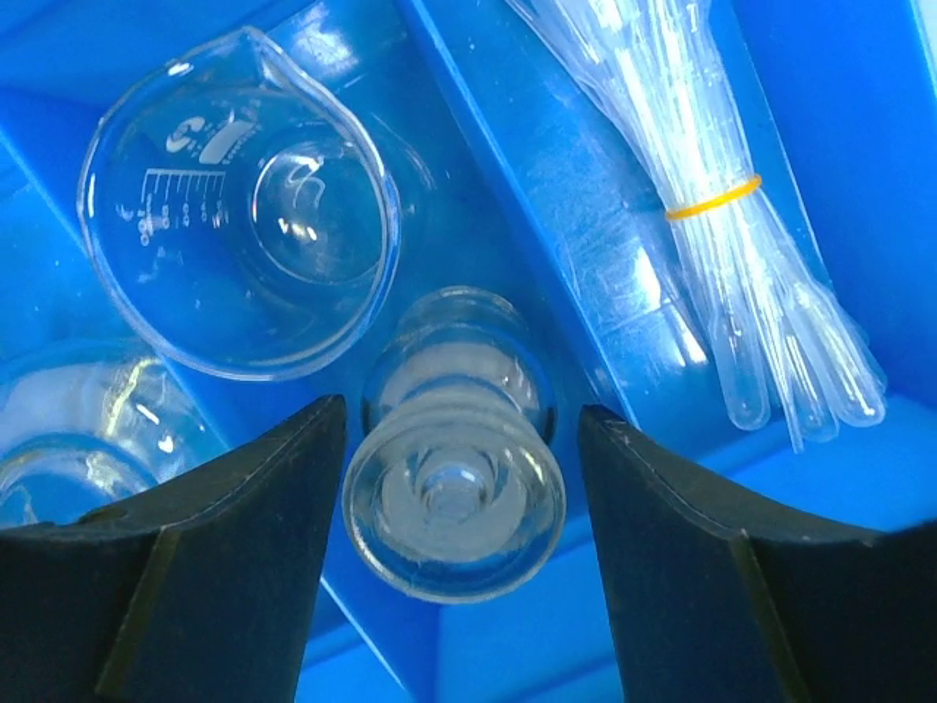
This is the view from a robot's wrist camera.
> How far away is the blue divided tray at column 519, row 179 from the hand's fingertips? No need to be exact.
7 centimeters
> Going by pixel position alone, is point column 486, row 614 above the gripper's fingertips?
no
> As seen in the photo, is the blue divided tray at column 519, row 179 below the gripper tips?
no
